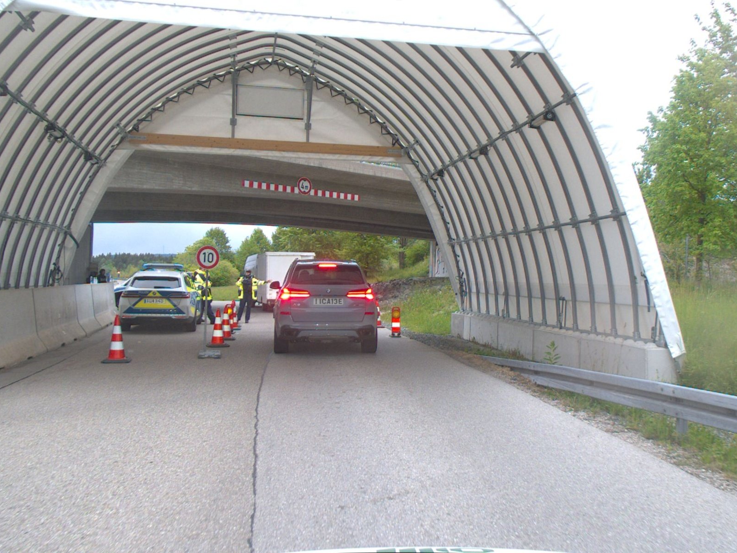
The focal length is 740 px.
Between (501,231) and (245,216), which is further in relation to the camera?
(245,216)

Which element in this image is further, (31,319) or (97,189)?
(97,189)

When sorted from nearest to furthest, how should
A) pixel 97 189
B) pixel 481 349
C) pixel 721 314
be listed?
pixel 721 314 < pixel 481 349 < pixel 97 189

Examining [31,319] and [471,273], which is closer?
[31,319]

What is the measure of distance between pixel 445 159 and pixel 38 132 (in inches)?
348

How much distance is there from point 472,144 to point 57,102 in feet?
26.2

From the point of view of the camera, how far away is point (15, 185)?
1353 centimetres

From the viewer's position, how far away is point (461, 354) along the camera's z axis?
1490cm

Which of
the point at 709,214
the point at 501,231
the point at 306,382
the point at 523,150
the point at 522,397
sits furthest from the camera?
the point at 709,214

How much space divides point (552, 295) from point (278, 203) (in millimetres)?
25346

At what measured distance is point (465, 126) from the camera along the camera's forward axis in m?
15.3

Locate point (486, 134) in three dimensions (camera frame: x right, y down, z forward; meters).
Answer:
(2.33, -2.67, 14.63)

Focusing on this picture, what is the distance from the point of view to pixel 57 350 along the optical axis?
47.8 feet

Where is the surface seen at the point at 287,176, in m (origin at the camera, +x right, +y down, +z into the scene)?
(-3.51, -4.15, 32.48)

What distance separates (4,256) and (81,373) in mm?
4251

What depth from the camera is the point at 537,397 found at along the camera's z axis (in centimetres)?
934

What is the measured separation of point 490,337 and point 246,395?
875 centimetres

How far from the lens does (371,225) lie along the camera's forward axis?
155 ft

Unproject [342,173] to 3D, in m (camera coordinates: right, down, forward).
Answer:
(-1.12, -4.30, 32.61)

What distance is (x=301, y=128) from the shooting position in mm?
19476

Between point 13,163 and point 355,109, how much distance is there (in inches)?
362

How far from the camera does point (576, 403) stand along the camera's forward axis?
9.00m

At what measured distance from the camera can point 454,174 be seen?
58.3 feet
